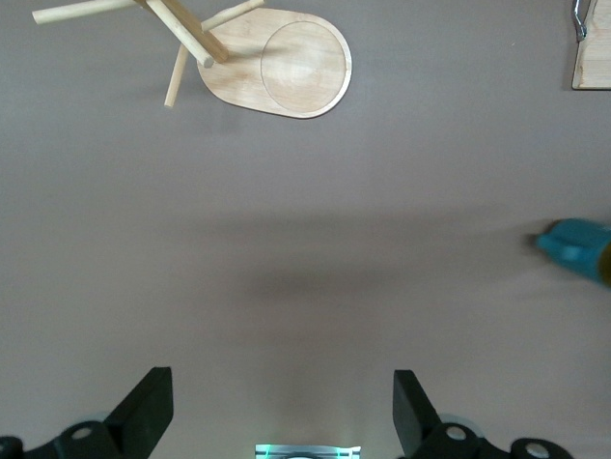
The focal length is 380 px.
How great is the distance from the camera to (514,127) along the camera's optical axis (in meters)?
0.538

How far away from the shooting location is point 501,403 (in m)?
0.653

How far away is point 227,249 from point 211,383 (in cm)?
25.1

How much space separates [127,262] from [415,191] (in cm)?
47.0

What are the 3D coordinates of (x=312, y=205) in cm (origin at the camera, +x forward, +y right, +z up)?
(57.5, 1.0, 3.7)

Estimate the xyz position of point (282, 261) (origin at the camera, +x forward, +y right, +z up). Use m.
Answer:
(0.598, -0.037, -0.051)

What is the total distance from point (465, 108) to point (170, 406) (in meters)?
0.538

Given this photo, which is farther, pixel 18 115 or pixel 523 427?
pixel 523 427

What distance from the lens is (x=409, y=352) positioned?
63.2cm

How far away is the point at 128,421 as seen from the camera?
0.114m

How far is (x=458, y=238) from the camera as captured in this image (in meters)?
0.581

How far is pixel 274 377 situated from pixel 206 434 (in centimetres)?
18.1

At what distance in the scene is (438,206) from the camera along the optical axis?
1.869 ft

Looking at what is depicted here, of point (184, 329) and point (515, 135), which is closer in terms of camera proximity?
point (515, 135)

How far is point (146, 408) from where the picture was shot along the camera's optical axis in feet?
0.410

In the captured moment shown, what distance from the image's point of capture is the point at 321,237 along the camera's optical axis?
58.7 cm

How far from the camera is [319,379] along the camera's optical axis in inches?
25.59

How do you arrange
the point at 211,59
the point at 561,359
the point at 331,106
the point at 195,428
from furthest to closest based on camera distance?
the point at 195,428, the point at 561,359, the point at 331,106, the point at 211,59

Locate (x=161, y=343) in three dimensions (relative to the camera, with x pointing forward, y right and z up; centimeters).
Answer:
(64.1, -24.8, -19.6)

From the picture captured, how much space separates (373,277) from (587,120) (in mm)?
384

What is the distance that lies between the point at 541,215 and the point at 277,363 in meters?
0.489

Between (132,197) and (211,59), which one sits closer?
(211,59)

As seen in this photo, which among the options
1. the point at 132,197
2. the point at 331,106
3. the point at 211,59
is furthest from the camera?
the point at 132,197
